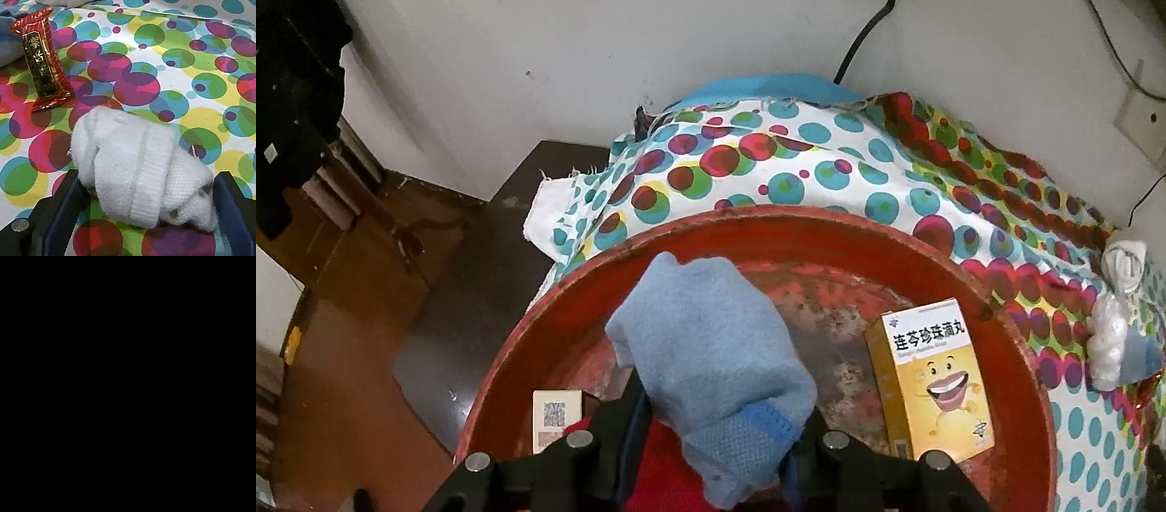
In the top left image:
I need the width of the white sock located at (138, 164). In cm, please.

Probably around 4.4 cm.

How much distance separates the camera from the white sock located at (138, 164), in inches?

It's about 3.7 in away.

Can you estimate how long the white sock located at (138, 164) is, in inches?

It comes to about 2.6 in.

